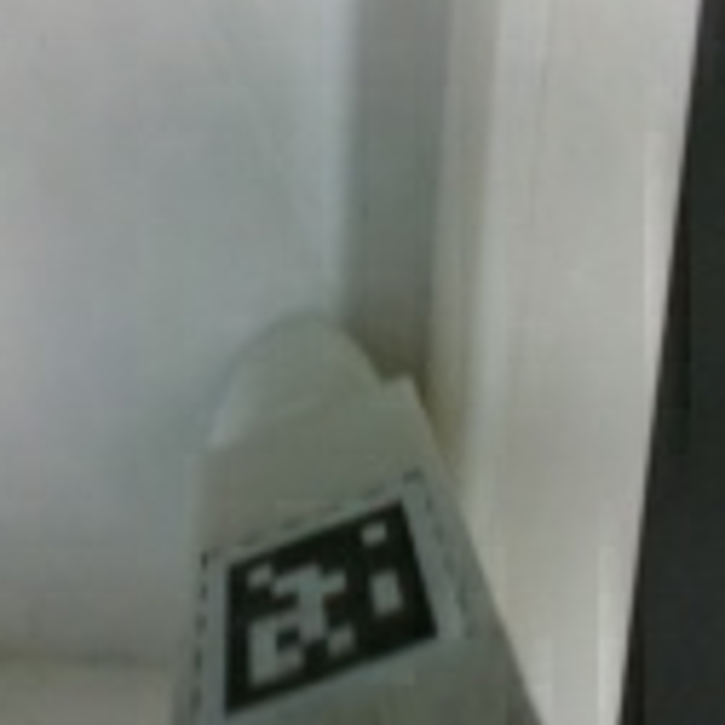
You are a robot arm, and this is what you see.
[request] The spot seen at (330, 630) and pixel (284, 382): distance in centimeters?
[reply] roughly 5.3 centimetres
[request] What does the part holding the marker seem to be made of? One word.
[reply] Plastic
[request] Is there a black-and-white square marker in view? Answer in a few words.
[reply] Yes, near the bottom.
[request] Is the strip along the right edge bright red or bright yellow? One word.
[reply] Black
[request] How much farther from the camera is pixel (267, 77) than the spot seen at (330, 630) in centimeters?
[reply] roughly 5.5 centimetres
